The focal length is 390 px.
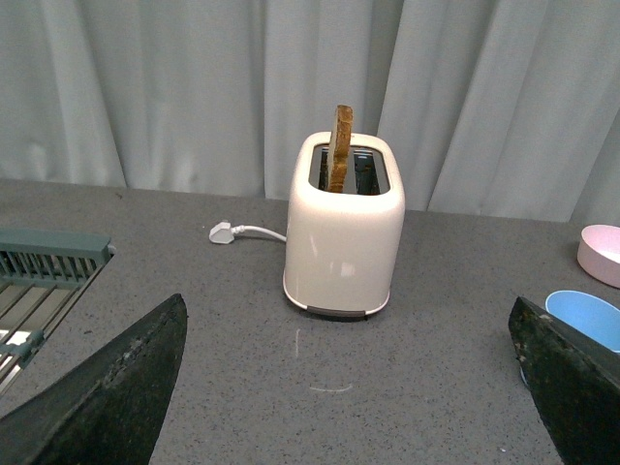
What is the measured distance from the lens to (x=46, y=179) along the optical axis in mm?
740

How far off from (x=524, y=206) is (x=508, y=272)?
0.608ft

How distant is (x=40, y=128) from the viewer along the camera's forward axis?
68.4 centimetres

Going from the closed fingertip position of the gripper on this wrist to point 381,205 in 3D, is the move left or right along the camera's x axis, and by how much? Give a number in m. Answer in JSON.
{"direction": "right", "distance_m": 0.063}

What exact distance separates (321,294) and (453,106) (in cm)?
38.9

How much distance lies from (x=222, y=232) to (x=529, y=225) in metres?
0.547

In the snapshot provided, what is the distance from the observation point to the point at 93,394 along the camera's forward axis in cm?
6.5

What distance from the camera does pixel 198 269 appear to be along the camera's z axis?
0.540m

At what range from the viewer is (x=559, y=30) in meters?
0.540

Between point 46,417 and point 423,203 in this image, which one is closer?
point 46,417

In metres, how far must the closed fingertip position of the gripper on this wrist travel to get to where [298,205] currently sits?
0.305

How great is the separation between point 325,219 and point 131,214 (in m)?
0.414

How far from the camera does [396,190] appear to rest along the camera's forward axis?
1.350 feet

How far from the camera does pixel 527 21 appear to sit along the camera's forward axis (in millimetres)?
525

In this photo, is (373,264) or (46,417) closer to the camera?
(46,417)

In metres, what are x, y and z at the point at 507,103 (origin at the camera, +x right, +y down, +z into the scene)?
(0.301, -0.205, 0.584)

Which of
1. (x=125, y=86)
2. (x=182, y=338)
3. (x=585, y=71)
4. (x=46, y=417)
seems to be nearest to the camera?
(x=46, y=417)

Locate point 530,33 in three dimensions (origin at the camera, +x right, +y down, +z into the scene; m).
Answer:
(0.307, -0.285, 0.532)

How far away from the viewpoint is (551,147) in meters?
0.631

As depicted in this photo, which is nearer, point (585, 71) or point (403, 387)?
point (403, 387)

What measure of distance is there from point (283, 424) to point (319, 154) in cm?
30.4

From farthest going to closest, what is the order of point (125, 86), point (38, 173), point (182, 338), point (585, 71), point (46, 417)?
point (38, 173) > point (125, 86) > point (585, 71) > point (182, 338) > point (46, 417)

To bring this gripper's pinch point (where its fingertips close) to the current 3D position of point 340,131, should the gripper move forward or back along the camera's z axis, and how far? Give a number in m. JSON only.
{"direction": "forward", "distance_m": 0.280}

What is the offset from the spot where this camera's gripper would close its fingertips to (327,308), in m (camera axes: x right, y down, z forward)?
(0.013, 0.062, 0.356)

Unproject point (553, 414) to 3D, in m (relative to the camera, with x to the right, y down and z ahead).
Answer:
(0.053, 0.038, 0.083)

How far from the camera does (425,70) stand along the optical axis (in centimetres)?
57.5

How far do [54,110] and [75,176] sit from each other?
0.399 feet
